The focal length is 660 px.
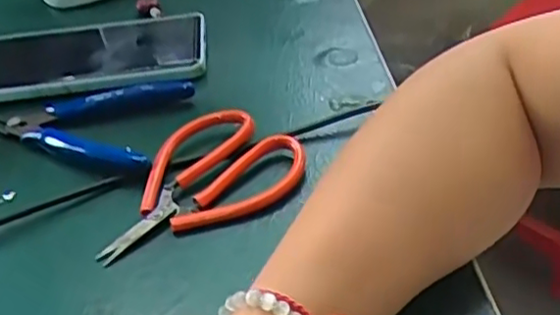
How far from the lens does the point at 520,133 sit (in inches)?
11.17

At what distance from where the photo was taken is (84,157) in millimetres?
379

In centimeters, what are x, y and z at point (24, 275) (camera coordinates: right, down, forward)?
(-12.3, 5.7, 32.2)

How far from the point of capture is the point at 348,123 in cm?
37.1

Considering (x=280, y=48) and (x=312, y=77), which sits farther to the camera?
(x=280, y=48)

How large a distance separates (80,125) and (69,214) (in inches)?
3.33

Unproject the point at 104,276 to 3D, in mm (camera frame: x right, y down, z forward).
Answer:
(-82, 55, 311)

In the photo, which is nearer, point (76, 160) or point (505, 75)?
point (505, 75)

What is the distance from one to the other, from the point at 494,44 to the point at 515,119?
3.8 cm

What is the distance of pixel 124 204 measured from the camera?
34.7 centimetres

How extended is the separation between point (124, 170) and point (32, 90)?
0.12 m

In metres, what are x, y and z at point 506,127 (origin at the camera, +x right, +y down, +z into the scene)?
(0.098, -0.013, 0.283)

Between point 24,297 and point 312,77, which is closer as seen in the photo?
point 24,297

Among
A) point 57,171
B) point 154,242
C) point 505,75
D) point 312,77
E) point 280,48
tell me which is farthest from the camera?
point 280,48

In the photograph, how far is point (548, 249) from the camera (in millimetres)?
1080

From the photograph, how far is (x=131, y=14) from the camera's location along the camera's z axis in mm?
566

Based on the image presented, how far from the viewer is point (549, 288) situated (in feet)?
3.76

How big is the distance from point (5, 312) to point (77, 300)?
3.4 centimetres

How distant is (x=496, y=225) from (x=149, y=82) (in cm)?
23.7

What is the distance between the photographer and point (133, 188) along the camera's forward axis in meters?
0.35

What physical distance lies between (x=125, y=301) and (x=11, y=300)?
5.9 cm

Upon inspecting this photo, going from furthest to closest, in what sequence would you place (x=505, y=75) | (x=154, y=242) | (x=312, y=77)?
(x=312, y=77)
(x=154, y=242)
(x=505, y=75)

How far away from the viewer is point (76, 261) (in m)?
0.32
